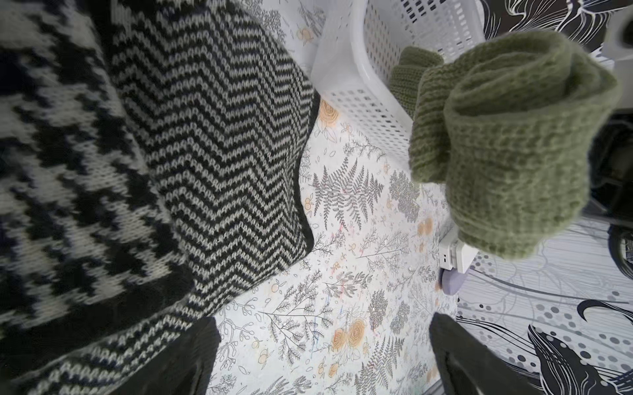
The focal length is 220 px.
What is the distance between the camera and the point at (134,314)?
11.1 cm
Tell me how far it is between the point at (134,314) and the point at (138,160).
7.2 cm
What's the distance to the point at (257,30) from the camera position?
17.2 cm
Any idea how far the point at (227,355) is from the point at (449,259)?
52.5 cm
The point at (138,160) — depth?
10.8 cm
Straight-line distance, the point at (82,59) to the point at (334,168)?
24.1 cm
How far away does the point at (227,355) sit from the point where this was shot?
21.3 cm
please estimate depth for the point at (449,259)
54.6 cm
